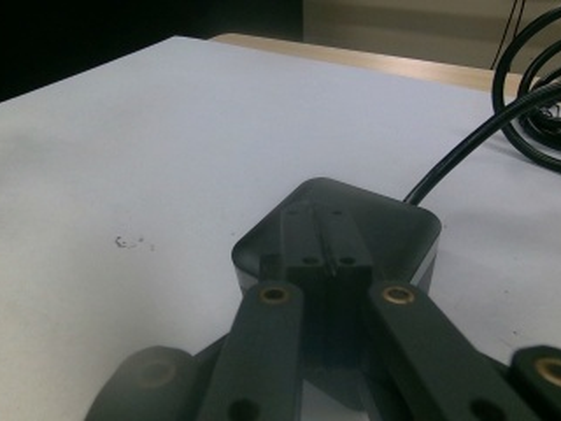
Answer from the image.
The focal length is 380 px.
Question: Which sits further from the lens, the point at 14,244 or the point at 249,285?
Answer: The point at 14,244.

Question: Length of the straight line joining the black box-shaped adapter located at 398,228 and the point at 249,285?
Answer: Approximately 2.2 inches.

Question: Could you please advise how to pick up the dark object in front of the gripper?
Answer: Grip its body; don't pull the cable

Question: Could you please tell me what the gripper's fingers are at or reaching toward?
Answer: A black box-shaped object

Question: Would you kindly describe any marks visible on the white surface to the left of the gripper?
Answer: There are a few small, dark smudges or specks on it.

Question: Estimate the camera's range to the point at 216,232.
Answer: Approximately 9.0 inches.

